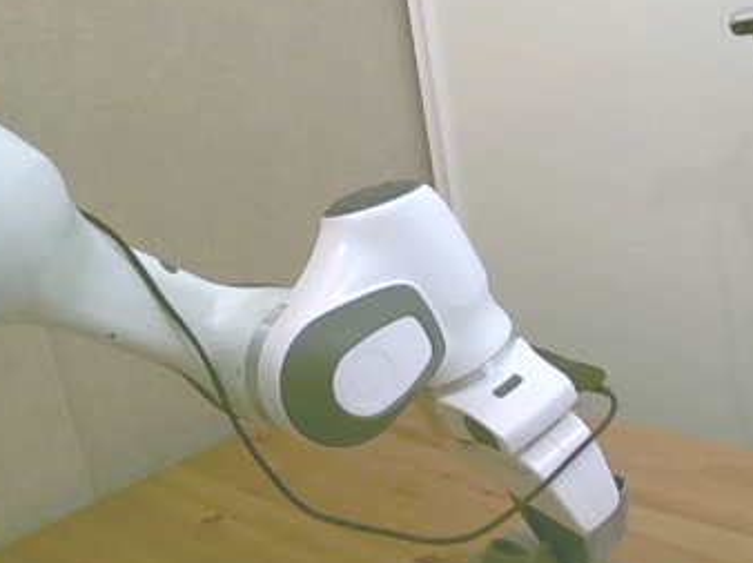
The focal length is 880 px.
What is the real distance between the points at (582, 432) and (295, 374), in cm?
18.9
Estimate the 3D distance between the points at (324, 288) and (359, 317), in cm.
3.1
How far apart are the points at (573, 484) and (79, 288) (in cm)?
32.3
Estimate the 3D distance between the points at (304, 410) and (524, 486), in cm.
18.7
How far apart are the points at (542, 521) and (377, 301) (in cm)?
24.3
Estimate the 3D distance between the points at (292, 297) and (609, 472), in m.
0.233
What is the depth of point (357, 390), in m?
0.511
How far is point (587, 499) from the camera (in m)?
0.567
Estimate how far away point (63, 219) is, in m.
0.442
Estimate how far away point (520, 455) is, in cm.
56.1
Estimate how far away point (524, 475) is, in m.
0.603
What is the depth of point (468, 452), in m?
0.686
